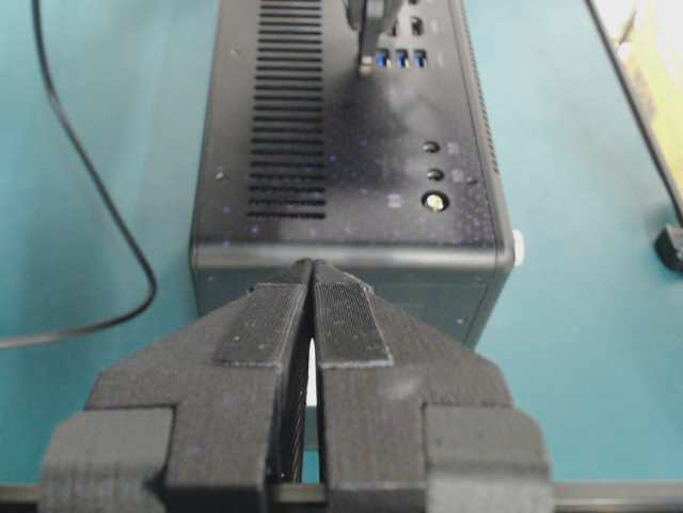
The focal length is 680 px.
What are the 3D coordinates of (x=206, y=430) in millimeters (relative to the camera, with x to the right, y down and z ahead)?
(-14, 20, 78)

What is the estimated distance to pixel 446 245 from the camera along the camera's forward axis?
0.809 feet

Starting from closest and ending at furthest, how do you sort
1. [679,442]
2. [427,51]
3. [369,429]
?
1. [369,429]
2. [427,51]
3. [679,442]

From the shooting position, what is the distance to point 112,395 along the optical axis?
0.084 m

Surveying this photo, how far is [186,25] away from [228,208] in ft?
1.341

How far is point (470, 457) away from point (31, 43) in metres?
0.604

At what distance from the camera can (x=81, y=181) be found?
49.3 centimetres

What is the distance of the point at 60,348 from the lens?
1.362 ft

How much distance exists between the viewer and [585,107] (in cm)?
57.6

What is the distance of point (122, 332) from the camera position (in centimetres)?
42.4

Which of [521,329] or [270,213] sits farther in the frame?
[521,329]

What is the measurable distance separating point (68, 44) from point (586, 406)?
19.49 inches

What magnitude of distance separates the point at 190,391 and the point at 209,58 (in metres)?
0.534

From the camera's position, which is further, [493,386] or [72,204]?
[72,204]

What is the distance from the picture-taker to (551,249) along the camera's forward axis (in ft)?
1.596

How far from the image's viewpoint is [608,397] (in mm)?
422

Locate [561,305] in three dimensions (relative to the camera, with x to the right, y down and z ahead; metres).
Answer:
(0.158, 0.036, 0.459)

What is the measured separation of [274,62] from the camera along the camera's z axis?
0.968 feet

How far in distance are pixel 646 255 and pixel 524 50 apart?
0.756 feet

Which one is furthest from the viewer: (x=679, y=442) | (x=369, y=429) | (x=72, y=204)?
(x=72, y=204)

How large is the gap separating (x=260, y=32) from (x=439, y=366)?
24.9cm

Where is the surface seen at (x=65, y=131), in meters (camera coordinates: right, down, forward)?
(-0.202, -0.092, 0.520)
